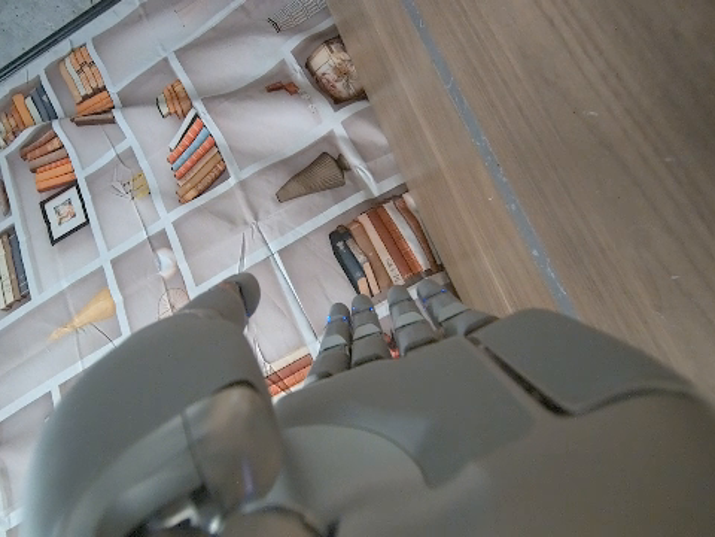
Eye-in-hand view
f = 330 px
depth to the spot at (81, 97)	27.5 inches.
depth to the spot at (309, 203)	22.4 inches.
depth to the spot at (270, 79)	25.4 inches.
